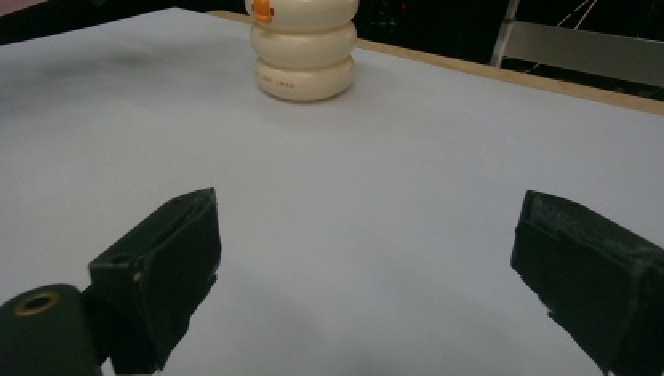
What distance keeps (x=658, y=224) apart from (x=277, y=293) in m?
0.23

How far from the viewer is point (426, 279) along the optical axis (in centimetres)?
18.3

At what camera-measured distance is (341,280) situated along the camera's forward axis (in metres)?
0.18

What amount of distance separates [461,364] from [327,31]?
0.27 m

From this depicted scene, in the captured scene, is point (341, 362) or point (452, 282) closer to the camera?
point (341, 362)

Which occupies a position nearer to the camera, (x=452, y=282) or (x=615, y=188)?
(x=452, y=282)

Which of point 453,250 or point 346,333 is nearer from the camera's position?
point 346,333

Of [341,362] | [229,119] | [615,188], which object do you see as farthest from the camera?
[229,119]

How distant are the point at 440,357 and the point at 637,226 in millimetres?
160

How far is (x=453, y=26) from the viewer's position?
5.117 feet

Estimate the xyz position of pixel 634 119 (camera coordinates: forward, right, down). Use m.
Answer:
(0.319, 0.278, -0.063)

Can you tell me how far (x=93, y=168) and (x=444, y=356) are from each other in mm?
263

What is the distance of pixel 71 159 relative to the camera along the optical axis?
26.3 centimetres

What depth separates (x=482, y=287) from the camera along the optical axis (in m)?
0.18

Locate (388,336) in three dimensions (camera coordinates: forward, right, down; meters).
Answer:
(0.158, 0.026, 0.068)

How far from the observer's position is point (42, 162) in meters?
0.26

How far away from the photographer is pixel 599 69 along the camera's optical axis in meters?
1.47

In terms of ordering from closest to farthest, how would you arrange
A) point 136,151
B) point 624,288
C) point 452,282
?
1. point 624,288
2. point 452,282
3. point 136,151

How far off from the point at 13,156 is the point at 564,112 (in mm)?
472

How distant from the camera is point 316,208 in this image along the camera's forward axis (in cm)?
22.4

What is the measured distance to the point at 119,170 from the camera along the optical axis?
0.25m

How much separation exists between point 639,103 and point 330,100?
34.3cm

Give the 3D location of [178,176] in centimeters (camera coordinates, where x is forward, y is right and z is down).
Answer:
(24.8, -11.0, -0.8)
